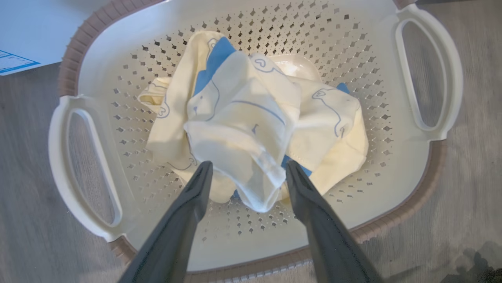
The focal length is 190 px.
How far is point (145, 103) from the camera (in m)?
0.218
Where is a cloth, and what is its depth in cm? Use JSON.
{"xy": [248, 118], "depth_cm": 12.7}
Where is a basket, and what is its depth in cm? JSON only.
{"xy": [344, 32], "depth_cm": 20.7}
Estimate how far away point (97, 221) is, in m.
0.142
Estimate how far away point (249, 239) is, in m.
0.181
